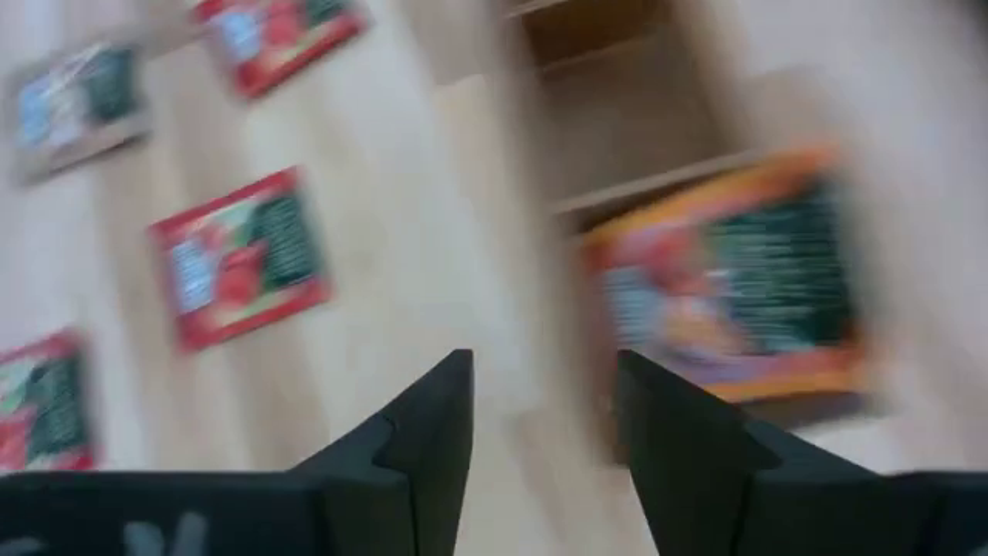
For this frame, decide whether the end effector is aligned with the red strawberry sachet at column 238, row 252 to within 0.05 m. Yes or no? no
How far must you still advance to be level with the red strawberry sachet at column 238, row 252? about 0.122 m
